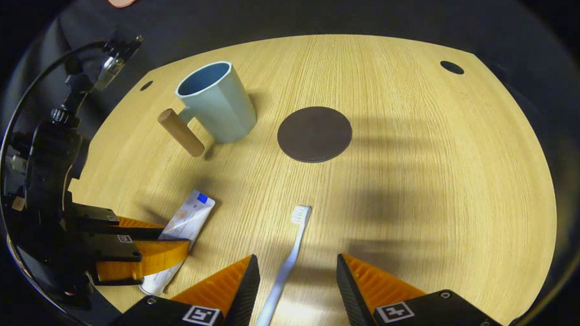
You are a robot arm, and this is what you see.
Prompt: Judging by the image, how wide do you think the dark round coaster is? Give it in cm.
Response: 8.6 cm

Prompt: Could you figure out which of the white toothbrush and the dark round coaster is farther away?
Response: The dark round coaster

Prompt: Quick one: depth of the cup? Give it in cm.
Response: 18.5 cm

